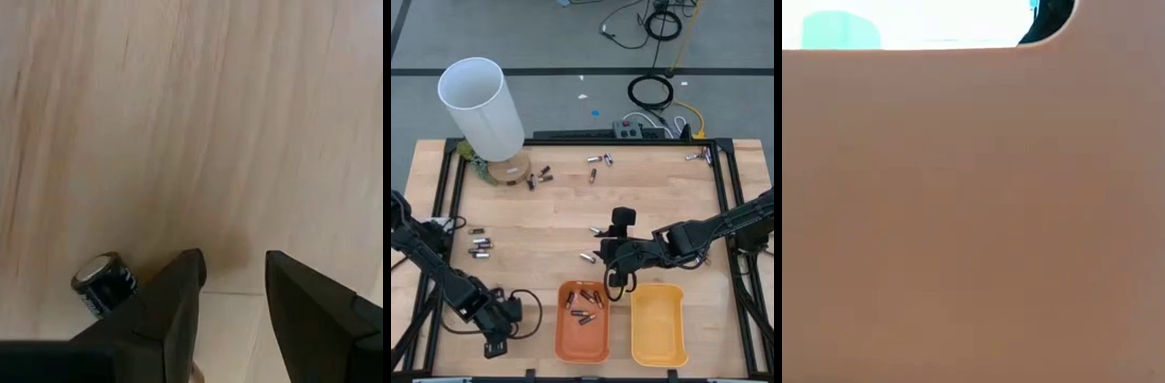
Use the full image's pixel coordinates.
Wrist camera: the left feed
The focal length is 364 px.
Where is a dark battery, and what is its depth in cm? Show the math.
Pixel: (102, 282)
Endpoints: (82, 299), (125, 265)
Apparent size = √((125 - 82)² + (299 - 265)²) = 55 px
Physical size ≈ 1.4 cm
Distance = focal length × physical size / apparent size = 364 × 1.4 / 55 = 9.3 cm
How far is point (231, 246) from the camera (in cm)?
11.2
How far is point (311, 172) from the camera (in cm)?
11.5
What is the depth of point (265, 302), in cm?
12.2
